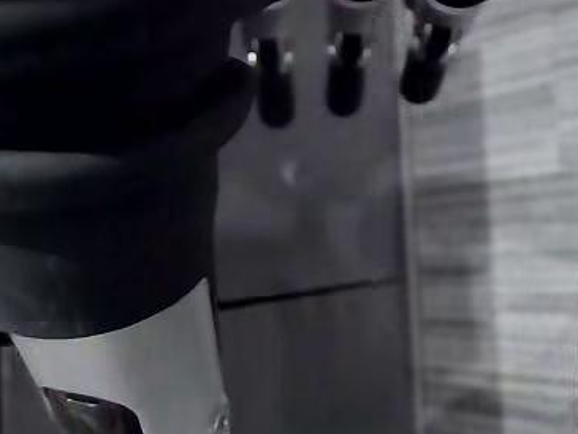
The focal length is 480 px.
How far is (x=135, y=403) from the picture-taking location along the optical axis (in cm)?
7.7

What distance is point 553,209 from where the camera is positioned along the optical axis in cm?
53.6

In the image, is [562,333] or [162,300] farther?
[562,333]

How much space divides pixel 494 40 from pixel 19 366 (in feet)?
1.964

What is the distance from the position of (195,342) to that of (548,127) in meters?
0.576

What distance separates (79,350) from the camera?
70mm

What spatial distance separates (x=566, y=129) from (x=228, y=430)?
562mm

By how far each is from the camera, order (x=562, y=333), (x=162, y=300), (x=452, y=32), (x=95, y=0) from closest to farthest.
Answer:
(x=95, y=0), (x=162, y=300), (x=452, y=32), (x=562, y=333)

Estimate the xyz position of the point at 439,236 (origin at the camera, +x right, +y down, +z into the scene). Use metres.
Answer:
(0.208, 0.027, 0.638)

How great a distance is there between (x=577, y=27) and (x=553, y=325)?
1.172 feet

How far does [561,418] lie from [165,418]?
60.4 cm

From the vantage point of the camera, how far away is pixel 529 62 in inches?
21.60

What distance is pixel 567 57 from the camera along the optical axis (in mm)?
519

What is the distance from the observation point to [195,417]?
87 millimetres

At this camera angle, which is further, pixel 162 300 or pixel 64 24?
pixel 162 300

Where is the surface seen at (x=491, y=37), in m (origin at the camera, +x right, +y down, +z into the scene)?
(0.264, -0.235, 0.579)

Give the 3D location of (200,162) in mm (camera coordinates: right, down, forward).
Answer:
(-11, -7, 64)

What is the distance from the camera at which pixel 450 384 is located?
0.634m

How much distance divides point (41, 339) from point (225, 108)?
39 mm

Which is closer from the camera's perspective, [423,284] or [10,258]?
[10,258]

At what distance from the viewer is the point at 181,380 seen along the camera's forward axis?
81 mm

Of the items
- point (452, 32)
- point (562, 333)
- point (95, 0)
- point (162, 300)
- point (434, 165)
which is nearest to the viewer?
point (95, 0)

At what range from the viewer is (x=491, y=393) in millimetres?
594
